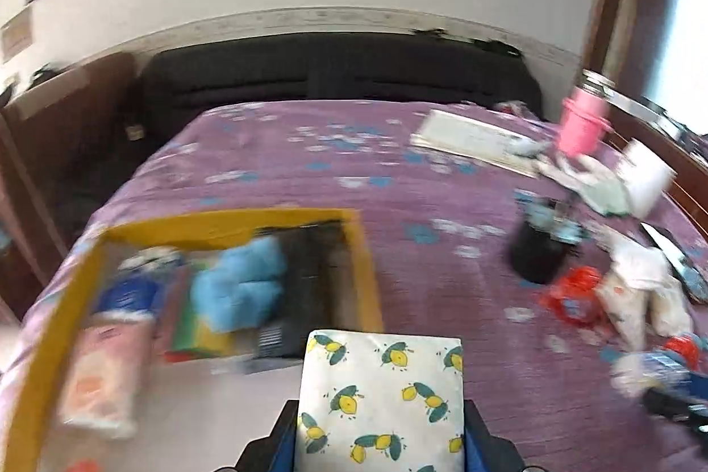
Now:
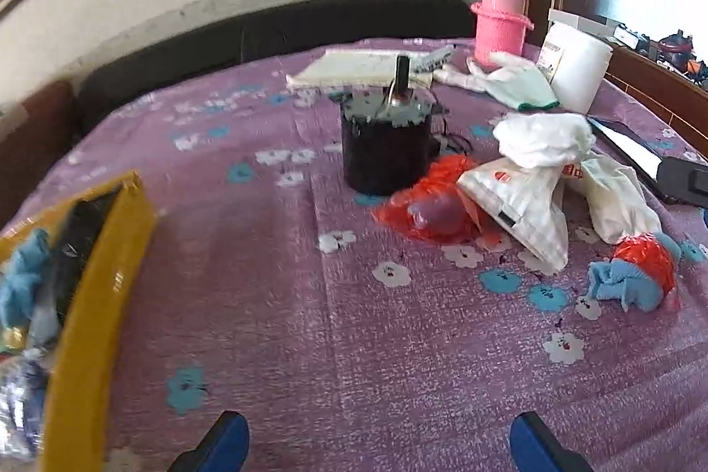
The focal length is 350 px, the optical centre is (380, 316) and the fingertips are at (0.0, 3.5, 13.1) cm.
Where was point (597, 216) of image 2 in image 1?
[655, 317]
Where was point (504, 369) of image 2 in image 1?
[619, 408]
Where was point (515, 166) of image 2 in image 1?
[624, 284]
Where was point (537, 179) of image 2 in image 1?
[636, 296]
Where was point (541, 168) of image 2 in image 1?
[640, 290]
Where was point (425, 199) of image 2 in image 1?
[576, 298]
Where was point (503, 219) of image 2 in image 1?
[613, 317]
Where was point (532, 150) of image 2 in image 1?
[638, 278]
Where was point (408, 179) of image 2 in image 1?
[551, 272]
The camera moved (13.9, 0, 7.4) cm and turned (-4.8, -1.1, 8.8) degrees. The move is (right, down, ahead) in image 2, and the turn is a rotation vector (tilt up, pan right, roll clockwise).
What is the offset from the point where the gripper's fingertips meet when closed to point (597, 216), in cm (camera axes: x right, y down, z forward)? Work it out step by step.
In image 1: (655, 317)
Lens distortion: too large to triangulate
Depth ~ 18.8 cm
Right of the camera ~ 14.1 cm
Down from the camera ~ -6.5 cm
Offset = (right, down, depth) - fingertips = (14.1, -6.5, 18.8) - (0.0, 3.5, 13.1) = (14.1, -10.0, 5.7) cm
Between the fingers? no
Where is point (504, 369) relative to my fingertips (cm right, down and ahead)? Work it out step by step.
In image 1: (619, 408)
Lens distortion: too large to triangulate
Depth ~ 14.2 cm
Right of the camera ~ 5.4 cm
Down from the camera ~ 2.3 cm
Offset = (right, down, depth) - fingertips = (5.4, 2.3, 14.2) - (0.0, 3.5, 13.1) = (5.4, -1.2, 1.1) cm
Between the fingers? no
